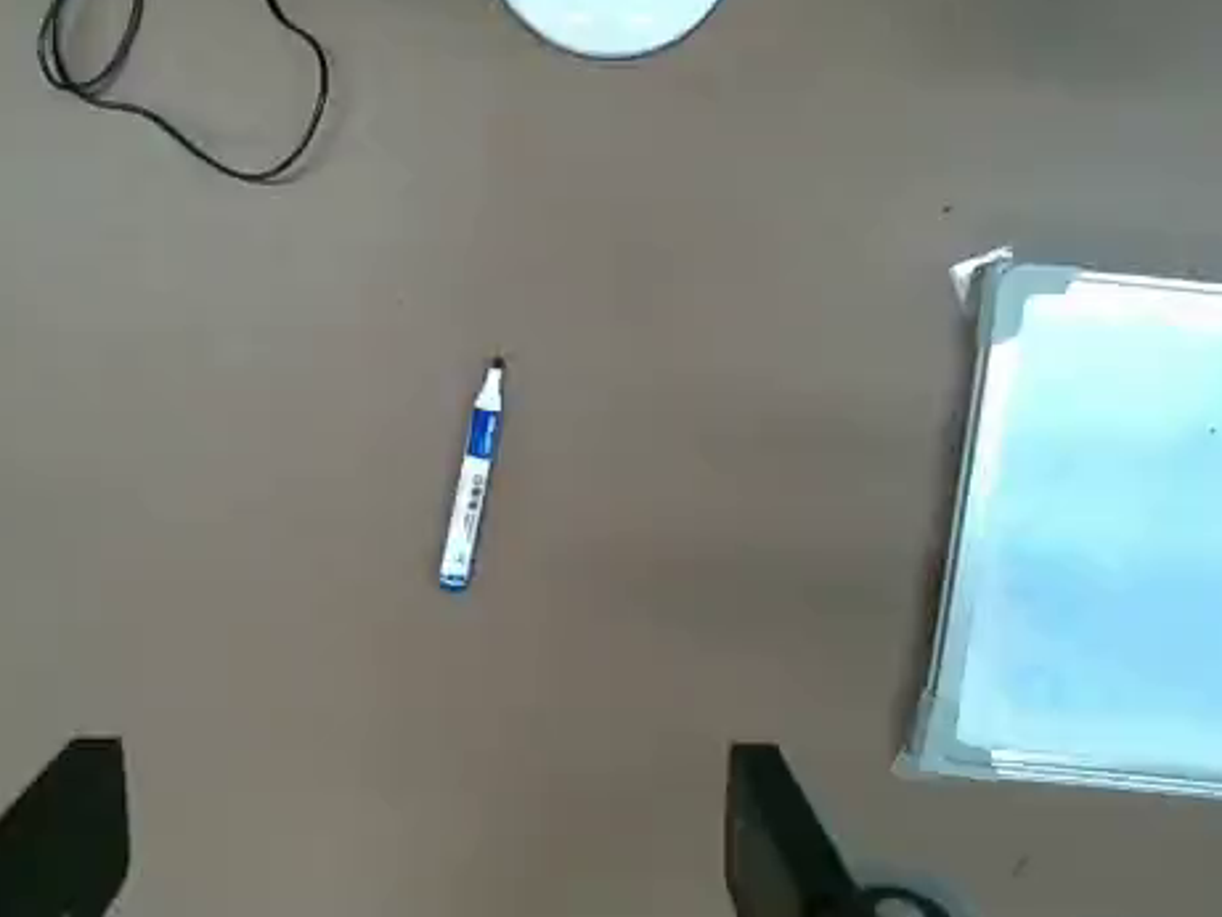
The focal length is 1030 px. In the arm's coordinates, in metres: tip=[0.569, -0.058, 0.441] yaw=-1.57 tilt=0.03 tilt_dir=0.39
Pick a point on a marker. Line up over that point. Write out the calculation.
Marker: pixel (470, 475)
Going straight down, the gripper lands at: (495, 441)
Error right in the picture: about -0.014 m
Error up in the picture: about -0.019 m
Picture right, in the arm's axes = (cos(yaw), sin(yaw)) = (cos(-1.57), sin(-1.57)) = (0.001, -1.000)
Picture up, in the arm's axes = (-sin(yaw), cos(yaw)) = (1.000, 0.001)
Move = error right * picture right + error up * picture up = -0.014 * (0.001, -1.000) + (-0.019) * (1.000, 0.001) = (-0.019, 0.014) m
Goal = tip + move = (0.569, -0.058) + (-0.019, 0.014) = (0.550, -0.044) m
Length of the move = sqrt((-0.019)^2 + 0.014^2) = 0.024 m
Lined up before moving (within 0.02 m)? 0.024 >= 0.02, so no
